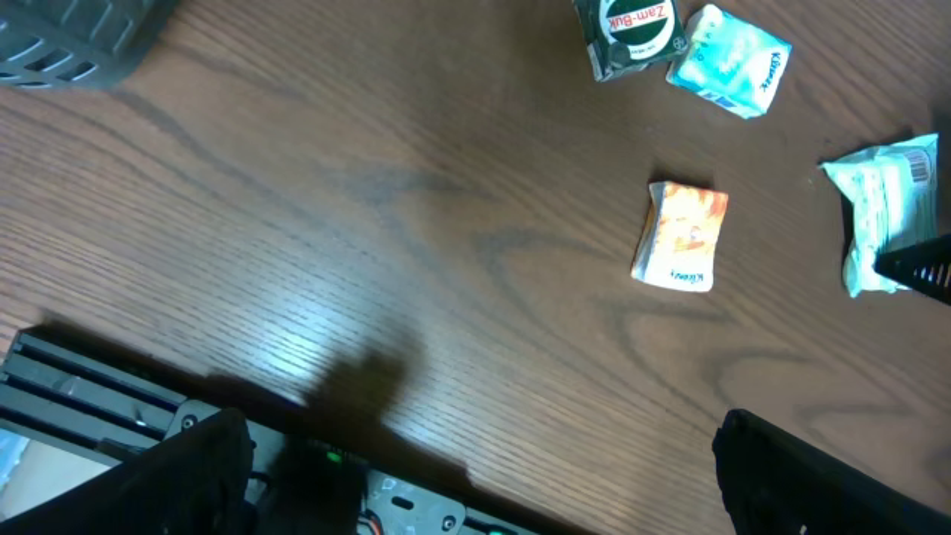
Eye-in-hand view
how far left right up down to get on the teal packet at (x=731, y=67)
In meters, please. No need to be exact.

right: 0.18m, up: 0.05m

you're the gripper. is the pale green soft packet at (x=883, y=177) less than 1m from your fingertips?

yes

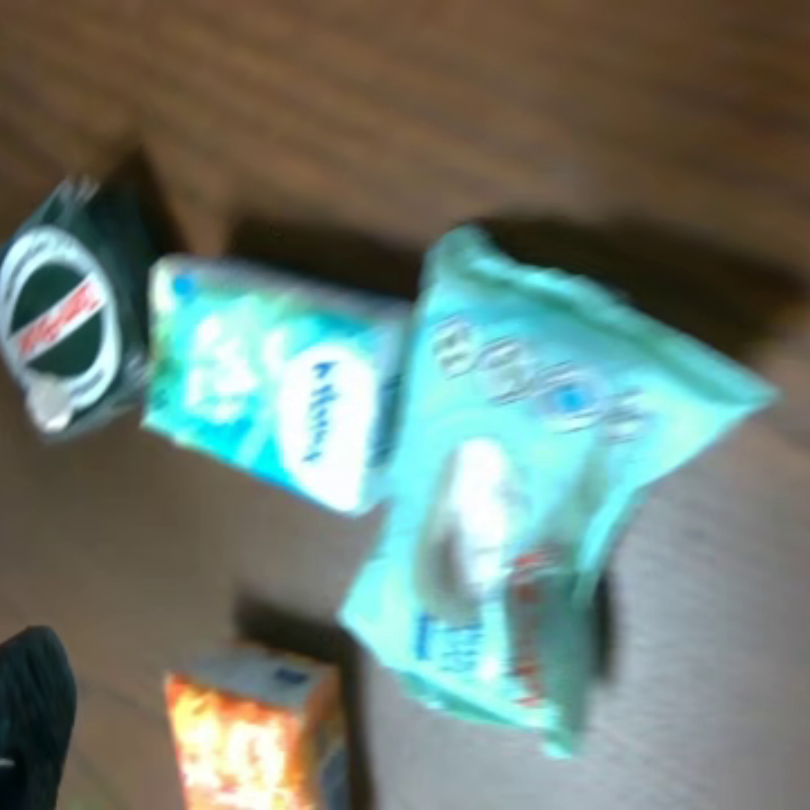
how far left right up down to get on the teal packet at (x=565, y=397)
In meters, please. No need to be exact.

right: 0.03m, up: 0.01m

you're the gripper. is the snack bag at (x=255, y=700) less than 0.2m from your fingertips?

yes

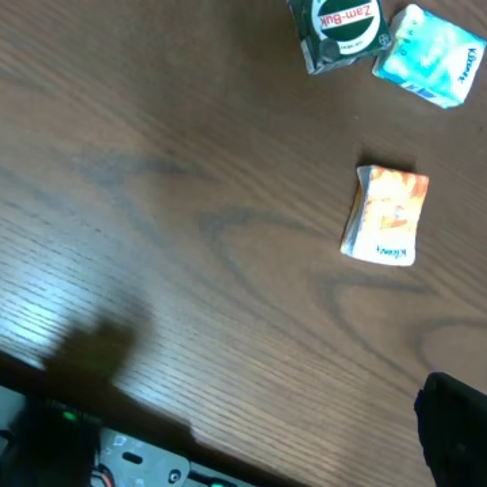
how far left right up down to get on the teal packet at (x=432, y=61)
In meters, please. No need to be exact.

right: 0.18m, up: 0.05m

